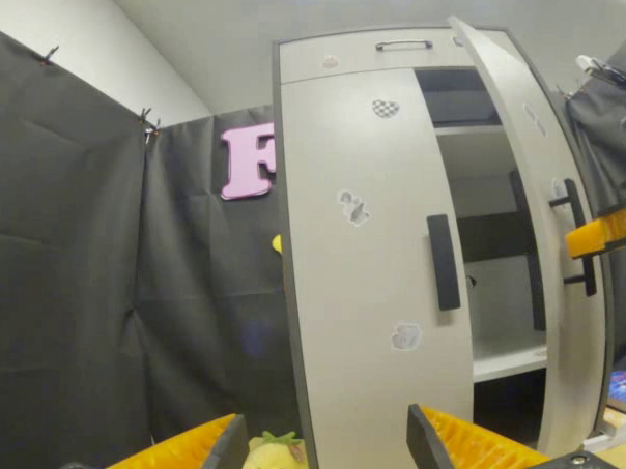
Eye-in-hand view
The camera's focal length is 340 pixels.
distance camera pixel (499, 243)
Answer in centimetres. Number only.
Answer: 70.8
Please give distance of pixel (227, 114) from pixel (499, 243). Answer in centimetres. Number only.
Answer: 119.3
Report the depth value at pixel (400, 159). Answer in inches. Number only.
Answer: 21.0
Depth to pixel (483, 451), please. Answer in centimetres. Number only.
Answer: 8.5
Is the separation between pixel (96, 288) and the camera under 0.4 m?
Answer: no
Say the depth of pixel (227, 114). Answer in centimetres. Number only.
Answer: 132.2
